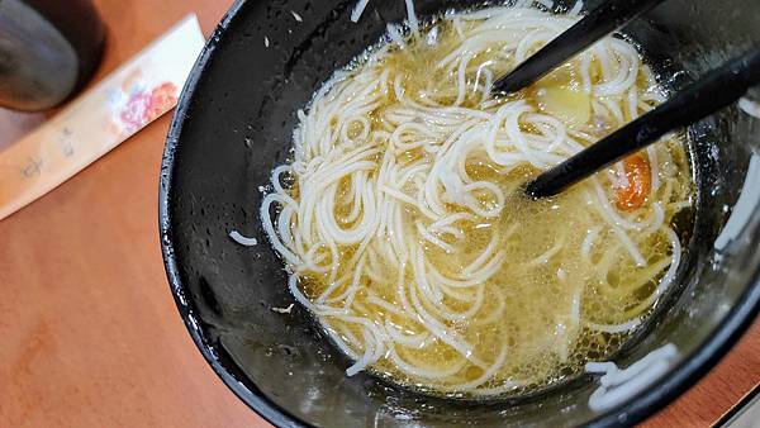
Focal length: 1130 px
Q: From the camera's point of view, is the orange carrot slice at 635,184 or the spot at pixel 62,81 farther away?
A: The spot at pixel 62,81.
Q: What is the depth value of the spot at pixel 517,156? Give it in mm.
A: 328 mm.
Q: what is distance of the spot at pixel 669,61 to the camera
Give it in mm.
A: 338 mm.
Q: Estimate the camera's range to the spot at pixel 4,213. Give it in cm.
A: 38.3 cm.
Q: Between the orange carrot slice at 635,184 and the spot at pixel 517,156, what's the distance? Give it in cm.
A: 3.5 cm.
